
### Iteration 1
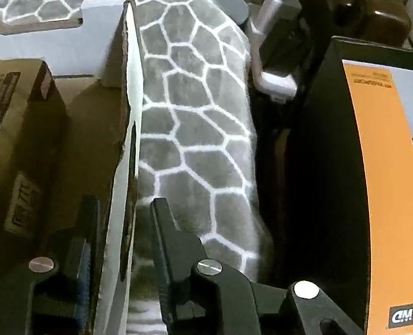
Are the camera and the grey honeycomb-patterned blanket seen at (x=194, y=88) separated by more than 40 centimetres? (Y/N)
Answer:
N
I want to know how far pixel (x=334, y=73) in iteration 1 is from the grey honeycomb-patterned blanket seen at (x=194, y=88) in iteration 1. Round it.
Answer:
Somewhere around 9 centimetres.
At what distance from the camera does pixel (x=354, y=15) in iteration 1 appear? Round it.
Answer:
Close to 29 centimetres.

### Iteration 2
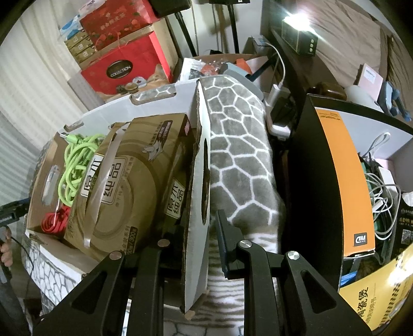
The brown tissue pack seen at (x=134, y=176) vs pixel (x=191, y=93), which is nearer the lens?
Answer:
The brown tissue pack seen at (x=134, y=176) is nearer.
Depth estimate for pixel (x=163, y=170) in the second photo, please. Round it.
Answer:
Roughly 10 centimetres from the viewpoint.
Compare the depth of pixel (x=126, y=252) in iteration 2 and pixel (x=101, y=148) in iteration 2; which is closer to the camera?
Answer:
Pixel (x=126, y=252) in iteration 2, it seems.
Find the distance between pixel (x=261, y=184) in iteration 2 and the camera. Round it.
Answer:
Somewhere near 14 centimetres.
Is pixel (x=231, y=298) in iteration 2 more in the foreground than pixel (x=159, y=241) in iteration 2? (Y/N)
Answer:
N
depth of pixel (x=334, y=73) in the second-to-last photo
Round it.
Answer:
Roughly 15 centimetres from the viewpoint.
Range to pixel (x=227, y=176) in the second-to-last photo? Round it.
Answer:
Approximately 17 centimetres.
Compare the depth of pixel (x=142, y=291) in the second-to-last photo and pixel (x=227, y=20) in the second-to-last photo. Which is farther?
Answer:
Pixel (x=227, y=20) in the second-to-last photo sits farther back.
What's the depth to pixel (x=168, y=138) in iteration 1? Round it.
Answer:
Approximately 18 centimetres.
